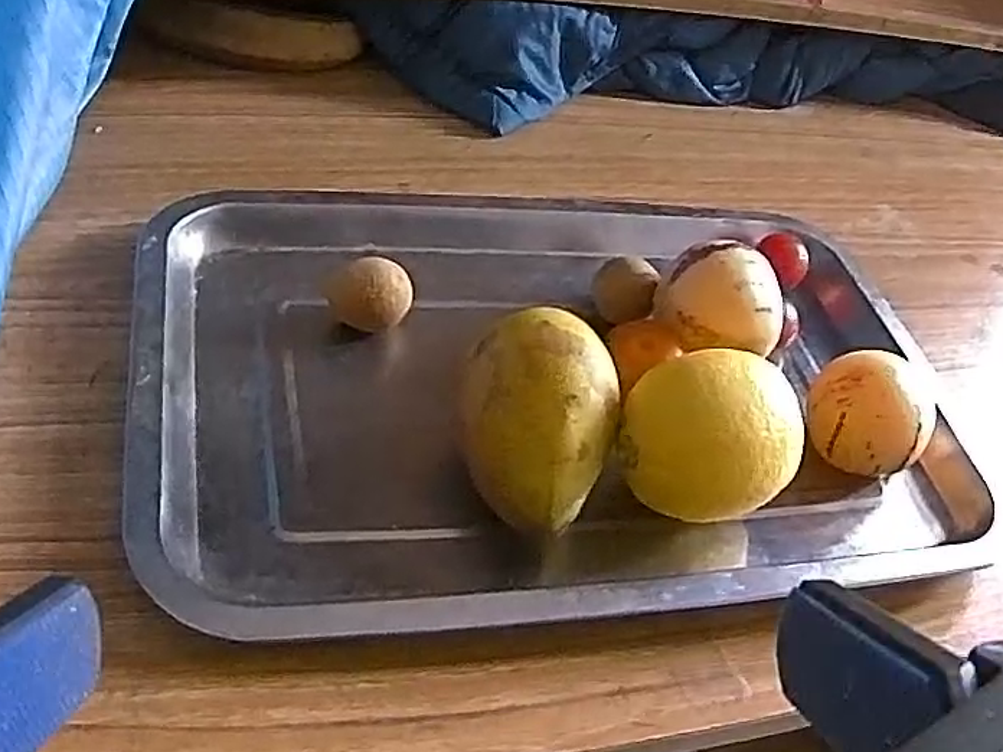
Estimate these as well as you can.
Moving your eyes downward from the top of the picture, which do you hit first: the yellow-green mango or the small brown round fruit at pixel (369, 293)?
the small brown round fruit

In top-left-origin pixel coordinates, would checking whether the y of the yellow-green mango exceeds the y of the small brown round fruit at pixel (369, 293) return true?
yes

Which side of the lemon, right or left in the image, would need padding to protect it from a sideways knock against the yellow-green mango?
left

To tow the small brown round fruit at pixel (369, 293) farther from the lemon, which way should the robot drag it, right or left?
left

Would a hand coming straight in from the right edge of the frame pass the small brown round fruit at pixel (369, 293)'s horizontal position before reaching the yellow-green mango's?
no

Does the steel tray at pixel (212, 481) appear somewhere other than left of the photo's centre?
no

